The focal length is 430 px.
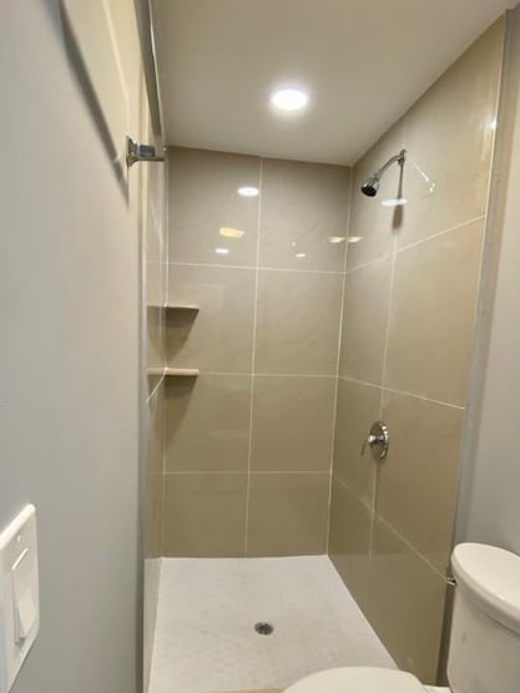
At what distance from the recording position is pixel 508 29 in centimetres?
140

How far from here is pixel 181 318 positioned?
2.30 meters

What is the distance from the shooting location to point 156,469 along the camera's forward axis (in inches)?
75.5

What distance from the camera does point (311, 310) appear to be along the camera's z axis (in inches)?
95.8

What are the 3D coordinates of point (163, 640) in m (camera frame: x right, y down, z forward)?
(-0.42, 1.30, 1.72)

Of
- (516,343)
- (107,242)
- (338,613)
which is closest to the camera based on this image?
(107,242)

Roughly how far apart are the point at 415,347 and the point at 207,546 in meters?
1.61

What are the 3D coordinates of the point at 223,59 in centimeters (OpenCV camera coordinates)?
(-13, -94, 159)

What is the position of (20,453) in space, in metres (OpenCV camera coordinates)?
(-0.23, 0.10, 0.39)

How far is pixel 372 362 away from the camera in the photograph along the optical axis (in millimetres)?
2059

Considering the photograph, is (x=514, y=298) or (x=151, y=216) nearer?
(x=514, y=298)

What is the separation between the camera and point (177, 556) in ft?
7.63

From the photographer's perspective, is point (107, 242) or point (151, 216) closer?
point (107, 242)

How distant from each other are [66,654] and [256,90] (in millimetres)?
1861

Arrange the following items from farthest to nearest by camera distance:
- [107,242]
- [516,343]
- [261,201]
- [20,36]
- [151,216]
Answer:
[261,201] > [151,216] > [516,343] > [107,242] > [20,36]

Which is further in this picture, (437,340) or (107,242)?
(437,340)

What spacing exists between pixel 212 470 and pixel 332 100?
1807mm

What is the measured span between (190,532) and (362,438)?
1.12 metres

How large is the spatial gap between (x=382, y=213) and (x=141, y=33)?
1.23 m

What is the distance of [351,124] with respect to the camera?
2.02 metres

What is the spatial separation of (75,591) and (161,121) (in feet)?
5.90

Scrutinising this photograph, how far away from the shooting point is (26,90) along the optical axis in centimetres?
43

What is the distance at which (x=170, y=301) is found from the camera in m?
2.29
